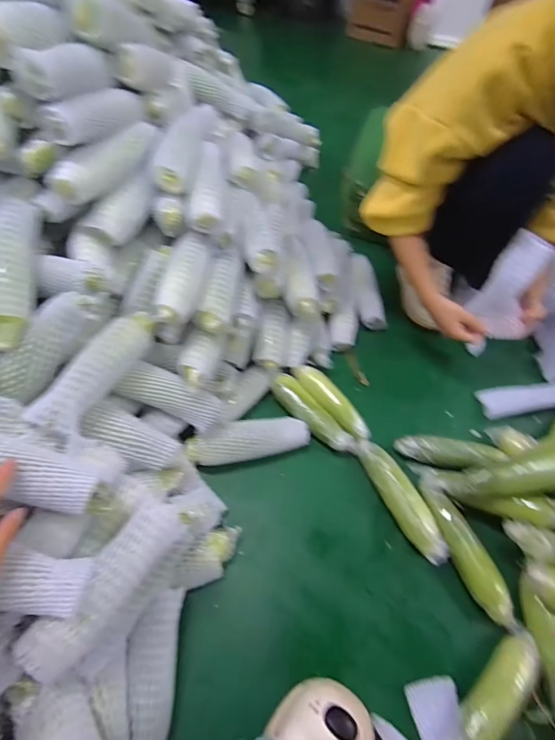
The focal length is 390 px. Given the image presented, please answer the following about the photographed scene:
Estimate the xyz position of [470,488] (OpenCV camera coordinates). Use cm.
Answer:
(32.2, 19.8, 64.9)

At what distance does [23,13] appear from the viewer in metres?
0.529

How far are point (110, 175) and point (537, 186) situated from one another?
768 millimetres

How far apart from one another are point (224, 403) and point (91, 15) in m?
0.649

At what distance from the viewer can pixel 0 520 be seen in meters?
0.406

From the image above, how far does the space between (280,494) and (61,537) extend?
37.3cm

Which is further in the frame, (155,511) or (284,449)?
(284,449)

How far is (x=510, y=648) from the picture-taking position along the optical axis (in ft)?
1.836

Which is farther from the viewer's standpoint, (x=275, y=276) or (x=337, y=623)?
(x=275, y=276)

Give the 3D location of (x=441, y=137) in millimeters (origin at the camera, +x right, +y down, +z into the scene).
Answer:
(265, -376, 629)

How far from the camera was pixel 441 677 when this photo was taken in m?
0.565

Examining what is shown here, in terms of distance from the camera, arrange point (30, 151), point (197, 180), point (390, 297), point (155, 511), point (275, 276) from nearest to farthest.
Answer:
point (155, 511)
point (30, 151)
point (197, 180)
point (275, 276)
point (390, 297)

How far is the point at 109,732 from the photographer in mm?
461

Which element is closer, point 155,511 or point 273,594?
point 155,511

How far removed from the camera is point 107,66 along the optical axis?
24.91 inches

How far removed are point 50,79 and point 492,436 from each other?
93.2 centimetres

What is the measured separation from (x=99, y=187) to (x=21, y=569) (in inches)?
21.10

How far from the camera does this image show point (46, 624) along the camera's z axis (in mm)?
424

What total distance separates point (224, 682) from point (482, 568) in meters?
0.437

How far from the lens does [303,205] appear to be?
102.7cm

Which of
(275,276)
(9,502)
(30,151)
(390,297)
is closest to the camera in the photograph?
(9,502)

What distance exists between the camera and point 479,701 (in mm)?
536

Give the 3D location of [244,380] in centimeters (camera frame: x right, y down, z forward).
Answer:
(-6.7, 2.1, 79.2)
